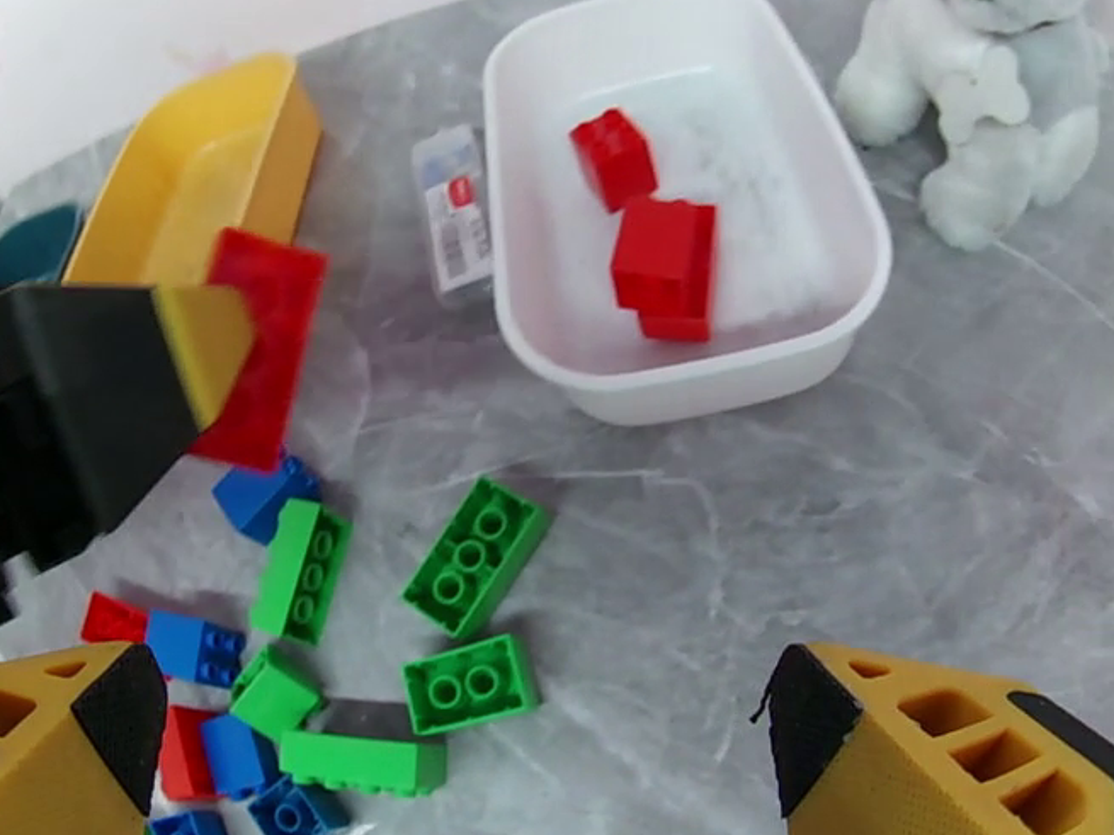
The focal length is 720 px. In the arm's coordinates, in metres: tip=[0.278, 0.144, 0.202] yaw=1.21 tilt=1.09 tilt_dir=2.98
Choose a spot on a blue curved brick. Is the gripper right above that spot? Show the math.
Blue curved brick: pixel (250, 499)
Where the gripper would land: (648, 721)
Offset right in the picture ≈ -0.172 m
Offset up in the picture ≈ 0.108 m
Picture right, in the arm's axes = (cos(yaw), sin(yaw)) = (cos(1.21), sin(1.21)) = (0.353, 0.936)
Picture up, in the arm's axes = (-sin(yaw), cos(yaw)) = (-0.936, 0.353)
Move = offset right · picture right + offset up · picture up = -0.172 · (0.353, 0.936) + 0.108 · (-0.936, 0.353) = (-0.162, -0.123) m
New position = tip + move = (0.278, 0.144) + (-0.162, -0.123) = (0.116, 0.021) m
Length of the move = √((-0.162)² + (-0.123)²) = 0.203 m
Lined up (within 0.02 m)? 0.203 ≥ 0.02, so no
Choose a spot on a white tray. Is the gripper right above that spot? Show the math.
White tray: pixel (699, 60)
Where the gripper would land: (648, 721)
Offset right in the picture ≈ 0.084 m
Offset up in the picture ≈ 0.343 m
Picture right, in the arm's axes = (cos(yaw), sin(yaw)) = (cos(1.21), sin(1.21)) = (0.353, 0.936)
Picture up, in the arm's axes = (-sin(yaw), cos(yaw)) = (-0.936, 0.353)
Move = offset right · picture right + offset up · picture up = 0.084 · (0.353, 0.936) + 0.343 · (-0.936, 0.353) = (-0.291, 0.200) m
New position = tip + move = (0.278, 0.144) + (-0.291, 0.200) = (-0.013, 0.344) m
Length of the move = √((-0.291)² + 0.200²) = 0.353 m
Lined up (within 0.02 m)? 0.353 ≥ 0.02, so no
